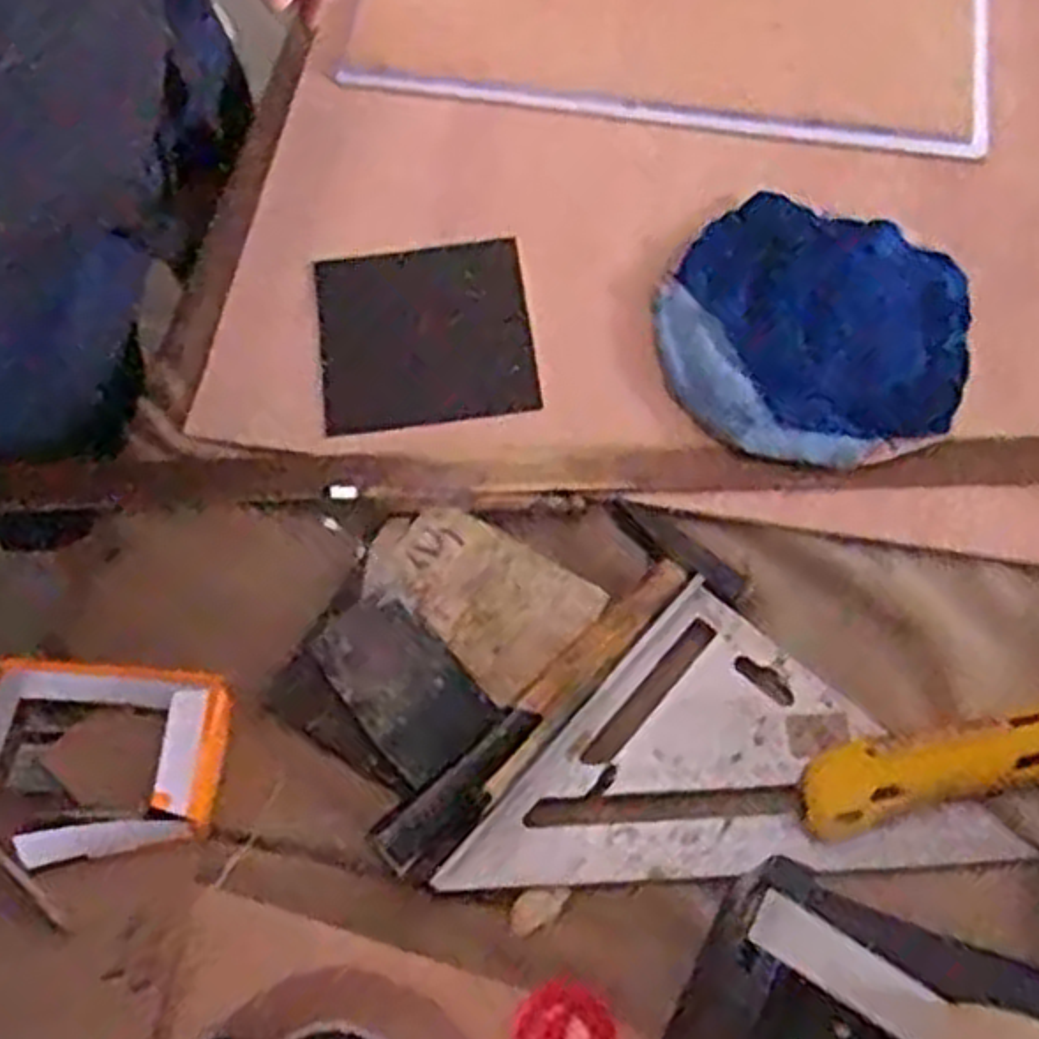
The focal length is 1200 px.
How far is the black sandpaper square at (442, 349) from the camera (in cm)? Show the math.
Edge pixels: (318, 352), (531, 325)
True span ~ 11.4 cm
Span in the image = sqrt((531 - 318)**2 + (352 - 325)**2) = 215 px
Distance from the camera = focal length * true span / span in the image = 1200 * 11.4 / 215 = 63.6 cm
